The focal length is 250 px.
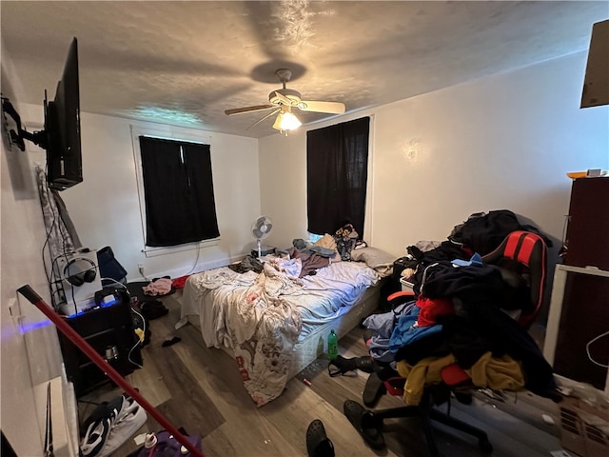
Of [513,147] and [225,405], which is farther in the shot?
[513,147]

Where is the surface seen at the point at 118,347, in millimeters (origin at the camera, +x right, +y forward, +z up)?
(-1457, 1938, -928)

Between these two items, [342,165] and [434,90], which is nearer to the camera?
[434,90]

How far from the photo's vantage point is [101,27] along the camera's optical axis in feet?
4.90

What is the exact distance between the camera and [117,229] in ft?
11.4

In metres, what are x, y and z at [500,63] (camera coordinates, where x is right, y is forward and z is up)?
(1.66, 2.11, 1.41)

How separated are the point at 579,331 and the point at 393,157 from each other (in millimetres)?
2256

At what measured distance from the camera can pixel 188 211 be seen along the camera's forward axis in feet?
13.4

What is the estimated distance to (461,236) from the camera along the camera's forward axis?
2.27 m

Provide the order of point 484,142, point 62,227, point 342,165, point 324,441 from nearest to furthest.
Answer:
1. point 324,441
2. point 62,227
3. point 484,142
4. point 342,165

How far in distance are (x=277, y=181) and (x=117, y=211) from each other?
8.19ft

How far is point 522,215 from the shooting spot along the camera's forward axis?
228cm

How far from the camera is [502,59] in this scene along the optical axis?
6.69ft

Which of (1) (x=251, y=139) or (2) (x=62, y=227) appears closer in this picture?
(2) (x=62, y=227)

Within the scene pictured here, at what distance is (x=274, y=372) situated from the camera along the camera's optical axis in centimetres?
178

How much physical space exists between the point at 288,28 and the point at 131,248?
3.54 metres

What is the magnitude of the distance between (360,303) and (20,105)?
144 inches

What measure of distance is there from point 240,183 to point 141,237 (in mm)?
1886

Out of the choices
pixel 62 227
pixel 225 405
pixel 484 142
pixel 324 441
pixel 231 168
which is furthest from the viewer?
pixel 231 168

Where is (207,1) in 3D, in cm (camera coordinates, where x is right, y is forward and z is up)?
(-51, 131, 120)

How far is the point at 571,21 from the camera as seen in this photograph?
1.58m

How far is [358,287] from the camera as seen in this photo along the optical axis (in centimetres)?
245

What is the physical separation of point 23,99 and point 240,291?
2.96 metres
